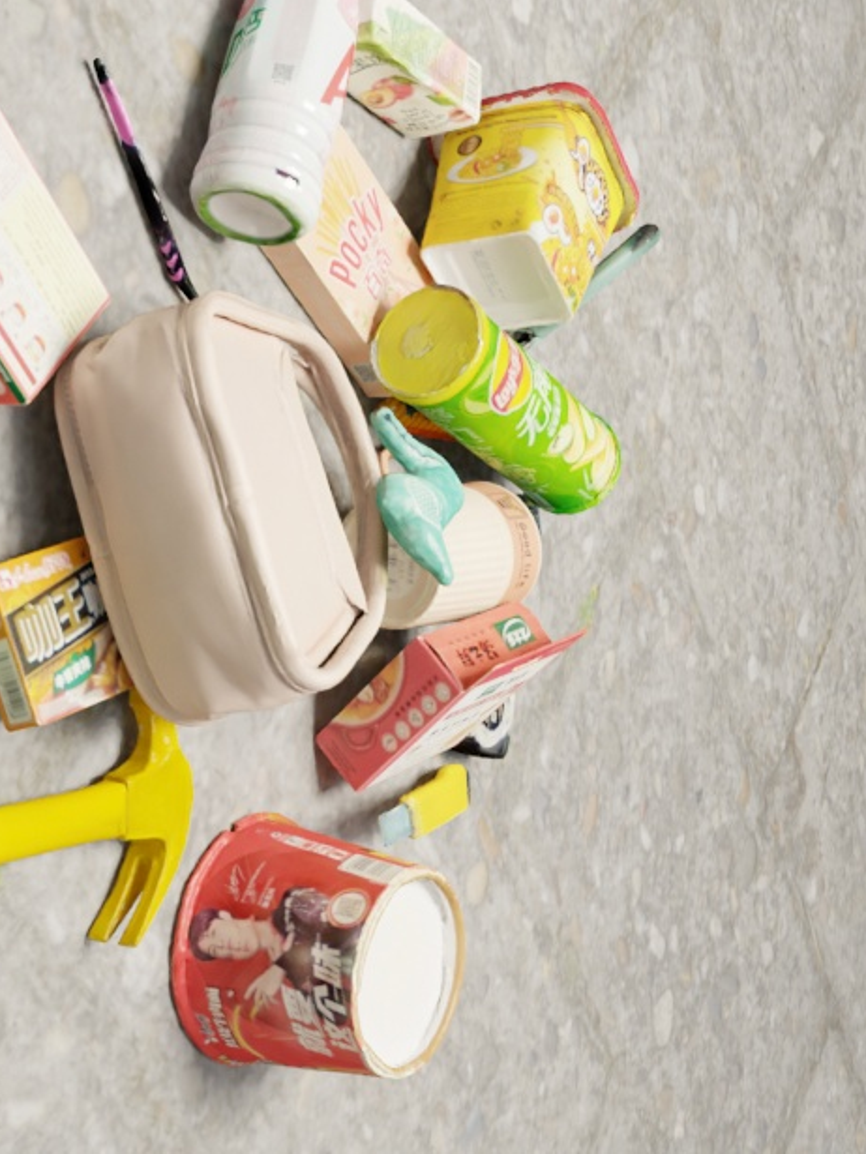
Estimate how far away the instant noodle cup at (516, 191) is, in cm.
104.7
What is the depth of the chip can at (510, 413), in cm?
104.4
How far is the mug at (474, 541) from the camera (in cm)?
102.5
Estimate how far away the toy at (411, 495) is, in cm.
93.8
